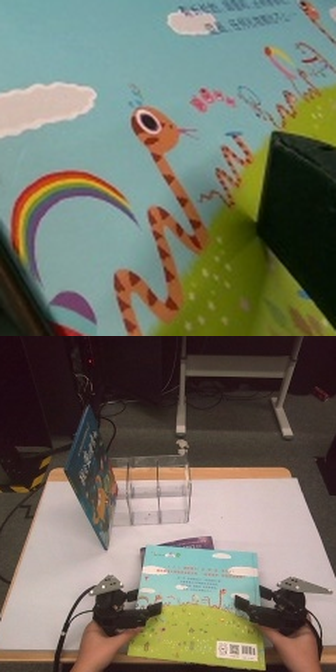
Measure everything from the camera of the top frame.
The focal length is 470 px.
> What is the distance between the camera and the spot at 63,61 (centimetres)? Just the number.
9.4
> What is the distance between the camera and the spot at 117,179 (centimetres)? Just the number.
8.8
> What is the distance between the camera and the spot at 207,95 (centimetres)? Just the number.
12.6
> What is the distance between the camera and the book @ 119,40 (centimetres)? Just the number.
11.4
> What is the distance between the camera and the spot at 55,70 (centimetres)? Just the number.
9.2
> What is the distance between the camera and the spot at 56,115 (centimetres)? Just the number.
8.6
